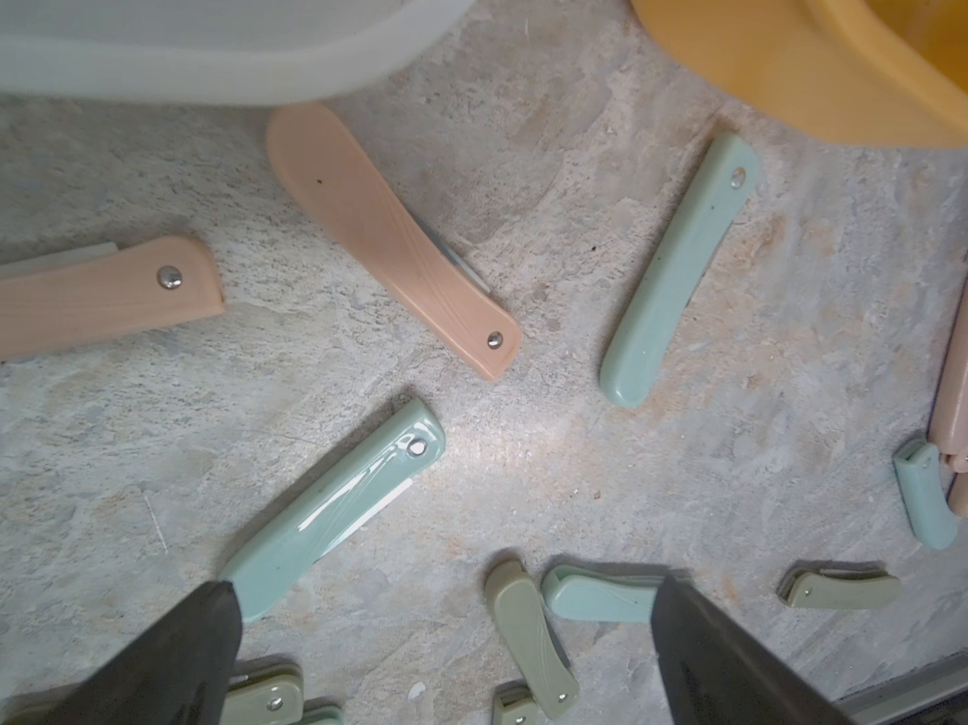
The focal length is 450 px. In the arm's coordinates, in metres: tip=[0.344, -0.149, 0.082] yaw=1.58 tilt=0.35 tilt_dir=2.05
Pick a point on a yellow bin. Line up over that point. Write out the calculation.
Yellow bin: pixel (927, 35)
Where the gripper would land: (392, 441)
Gap right in the picture ~ 0.204 m
Gap up in the picture ~ 0.125 m
Picture right, in the arm's axes = (cos(yaw), sin(yaw)) = (cos(1.58), sin(1.58)) = (-0.009, 1.000)
Picture up, in the arm's axes = (-sin(yaw), cos(yaw)) = (-1.000, -0.009)
Move = gap right * picture right + gap up * picture up = 0.204 * (-0.009, 1.000) + 0.125 * (-1.000, -0.009) = (-0.127, 0.203) m
Goal = tip + move = (0.344, -0.149) + (-0.127, 0.203) = (0.217, 0.054) m
Distance to move = sqrt((-0.127)**2 + 0.203**2) = 0.239 m
Already lined up (within 0.02 m)? 0.239 >= 0.02, so no
